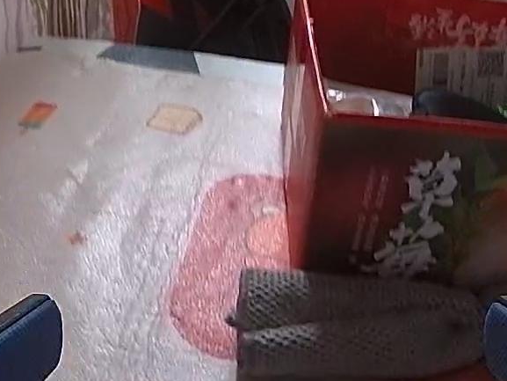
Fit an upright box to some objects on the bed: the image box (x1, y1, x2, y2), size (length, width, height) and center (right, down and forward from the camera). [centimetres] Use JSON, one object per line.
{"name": "gray rolled towel", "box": [228, 268, 485, 378], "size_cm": [13.8, 5.2, 3.9], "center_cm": [5.8, 7.8, 34.6]}

